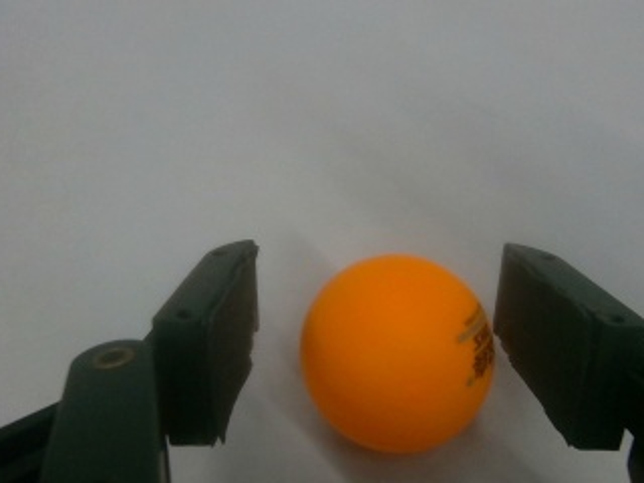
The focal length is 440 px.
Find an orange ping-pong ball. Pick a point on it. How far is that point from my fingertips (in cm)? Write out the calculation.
Where the fingertips would meet: at (371, 266), depth: about 11.2 cm
Orange ping-pong ball: at (399, 353), depth: about 8.2 cm
Ahead = object depth - fingertip depth = 8.2 - 11.2 = -3.0 cm
Right of the fingertips: about 0.3 cm
Down from the fingertips: about 1.4 cm
Distance = sqrt(ahead^2 + right^2 + down^2) = sqrt((-3.0)^2 + 0.3^2 + 1.4^2) = 3.3 cm
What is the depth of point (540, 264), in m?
0.08
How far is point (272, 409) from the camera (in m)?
0.11
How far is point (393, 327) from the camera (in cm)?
8.3
